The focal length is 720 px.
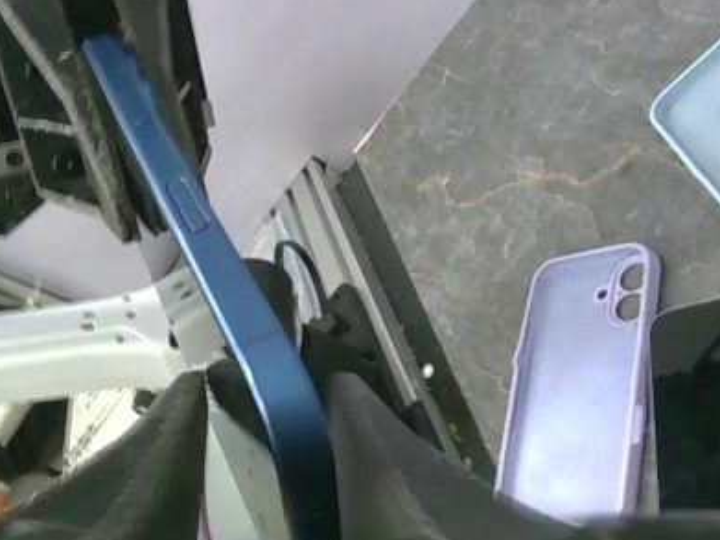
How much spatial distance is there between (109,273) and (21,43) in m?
0.645

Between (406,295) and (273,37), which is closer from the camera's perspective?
(406,295)

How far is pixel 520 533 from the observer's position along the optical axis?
0.071m

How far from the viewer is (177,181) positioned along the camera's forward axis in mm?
150

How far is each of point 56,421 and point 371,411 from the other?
4.398 feet

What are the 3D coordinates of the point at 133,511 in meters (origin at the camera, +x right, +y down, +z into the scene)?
(-0.025, 0.027, 0.077)

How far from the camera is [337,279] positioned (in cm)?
63.5

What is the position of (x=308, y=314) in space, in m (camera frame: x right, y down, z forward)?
(-0.046, 0.039, 0.629)

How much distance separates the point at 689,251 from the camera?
1.260 feet

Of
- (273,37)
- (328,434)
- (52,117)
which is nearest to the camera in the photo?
(328,434)

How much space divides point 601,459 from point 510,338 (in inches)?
4.24

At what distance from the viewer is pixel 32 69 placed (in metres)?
0.205

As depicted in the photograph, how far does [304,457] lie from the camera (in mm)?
115

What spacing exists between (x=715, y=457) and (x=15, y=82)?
31.1 cm

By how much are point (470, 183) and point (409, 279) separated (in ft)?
0.276

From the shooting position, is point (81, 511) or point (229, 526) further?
point (229, 526)

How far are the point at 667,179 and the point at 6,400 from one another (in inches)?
17.16

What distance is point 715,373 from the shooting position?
13.25 inches

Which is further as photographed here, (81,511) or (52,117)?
(52,117)

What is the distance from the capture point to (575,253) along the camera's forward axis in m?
0.428

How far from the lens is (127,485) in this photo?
0.280 feet

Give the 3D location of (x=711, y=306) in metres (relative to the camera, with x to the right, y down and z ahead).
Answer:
(0.162, 0.017, 0.351)

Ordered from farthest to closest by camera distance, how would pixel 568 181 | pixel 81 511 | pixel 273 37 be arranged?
pixel 273 37 → pixel 568 181 → pixel 81 511
